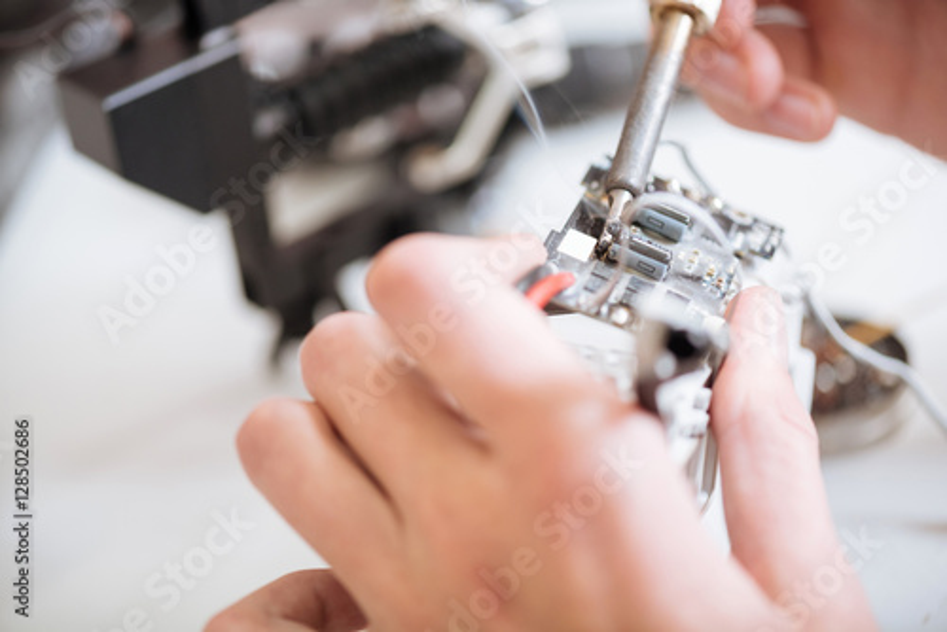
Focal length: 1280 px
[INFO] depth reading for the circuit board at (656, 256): 10 inches
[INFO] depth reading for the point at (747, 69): 13 inches
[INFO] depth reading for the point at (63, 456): 14 inches
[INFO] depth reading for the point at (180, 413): 15 inches
